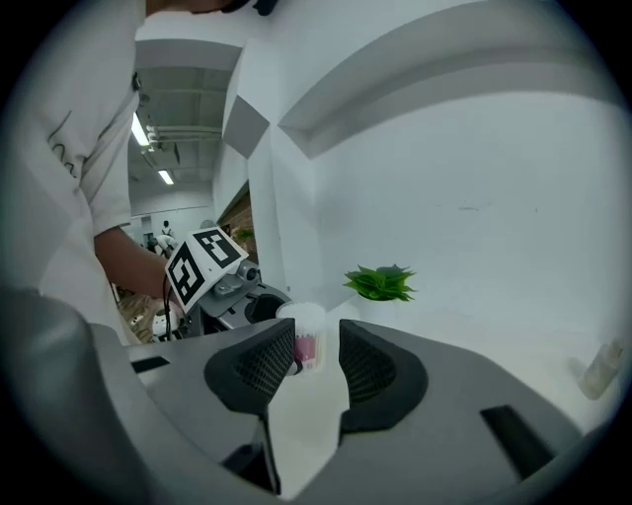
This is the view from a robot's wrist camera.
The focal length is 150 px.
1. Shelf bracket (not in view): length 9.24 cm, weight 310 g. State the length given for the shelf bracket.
The shelf bracket's length is given as 9.24 cm.
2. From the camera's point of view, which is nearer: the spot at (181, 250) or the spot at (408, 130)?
the spot at (181, 250)
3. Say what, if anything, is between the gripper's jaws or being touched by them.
A whitish tub with a pink patch appears between the jaws, but it isn't clear whether they are touching it.
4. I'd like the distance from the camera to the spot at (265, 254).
829 millimeters
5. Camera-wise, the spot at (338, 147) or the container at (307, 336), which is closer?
the container at (307, 336)
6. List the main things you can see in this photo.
A green plant, a white tub with a pink label, a small bottle, a person in a white top, a cube with black-and-white markers and a gripper are in view.
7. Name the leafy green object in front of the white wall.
A small potted plant
